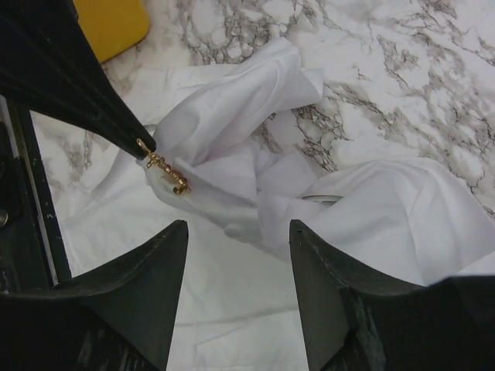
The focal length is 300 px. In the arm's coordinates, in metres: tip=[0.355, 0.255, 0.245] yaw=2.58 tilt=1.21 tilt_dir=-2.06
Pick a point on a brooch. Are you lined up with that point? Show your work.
Brooch: pixel (167, 171)
Where the gripper would land if lowered vertically: (242, 231)
Gap right in the picture ≈ -0.039 m
Gap up in the picture ≈ 0.032 m
Picture right, in the arm's axes = (cos(yaw), sin(yaw)) = (cos(2.58), sin(2.58)) = (-0.846, 0.533)
Picture up, in the arm's axes = (-sin(yaw), cos(yaw)) = (-0.533, -0.846)
Move = gap right × picture right + gap up × picture up = -0.039 × (-0.846, 0.533) + 0.032 × (-0.533, -0.846) = (0.016, -0.048) m
New position = tip + move = (0.355, 0.255) + (0.016, -0.048) = (0.371, 0.207) m
Distance to move = √(0.016² + (-0.048)²) = 0.051 m
Lined up (within 0.02 m)? 0.051 ≥ 0.02, so no
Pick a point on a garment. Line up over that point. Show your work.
Garment: pixel (233, 301)
Where the gripper would land if lowered vertically: (242, 231)
Gap right in the picture ≈ -0.061 m
Gap up in the picture ≈ -0.041 m
Picture right, in the arm's axes = (cos(yaw), sin(yaw)) = (cos(2.58), sin(2.58)) = (-0.846, 0.533)
Picture up, in the arm's axes = (-sin(yaw), cos(yaw)) = (-0.533, -0.846)
Move = gap right × picture right + gap up × picture up = -0.061 × (-0.846, 0.533) + (-0.041) × (-0.533, -0.846) = (0.073, 0.002) m
New position = tip + move = (0.355, 0.255) + (0.073, 0.002) = (0.428, 0.257) m
Distance to move = √(0.073² + 0.002²) = 0.073 m
Lined up before the move (within 0.02 m)? 0.073 ≥ 0.02, so no
